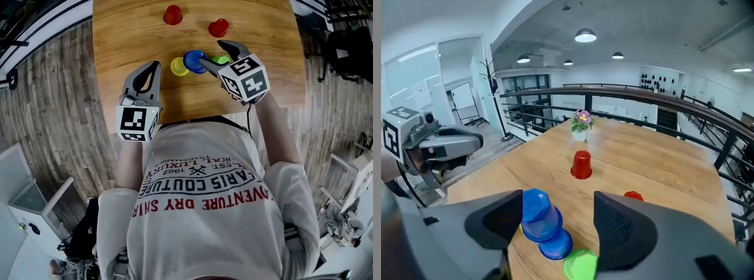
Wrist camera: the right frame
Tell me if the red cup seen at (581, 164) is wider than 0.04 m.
Yes
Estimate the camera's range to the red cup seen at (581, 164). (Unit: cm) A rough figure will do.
Its depth is about 31 cm.
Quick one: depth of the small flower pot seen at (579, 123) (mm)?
Looks like 440 mm.
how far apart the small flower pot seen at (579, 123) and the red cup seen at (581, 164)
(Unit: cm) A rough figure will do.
Straight line: 20 cm.
